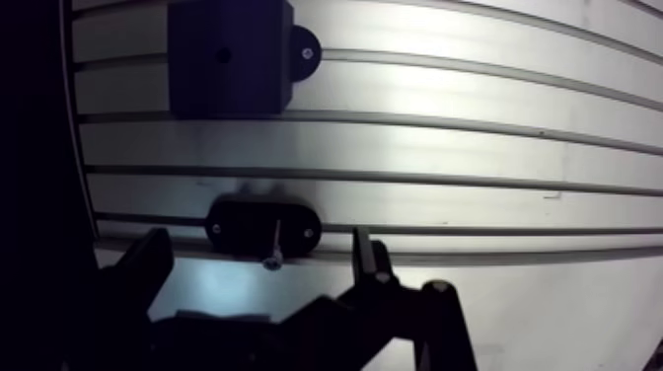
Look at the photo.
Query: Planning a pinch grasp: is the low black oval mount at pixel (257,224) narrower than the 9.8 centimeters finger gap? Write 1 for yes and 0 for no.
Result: 1
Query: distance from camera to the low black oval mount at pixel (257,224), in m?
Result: The camera is 0.324 meters from the low black oval mount at pixel (257,224).
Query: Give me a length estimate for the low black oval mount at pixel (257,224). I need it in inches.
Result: Roughly 4.1 inches.
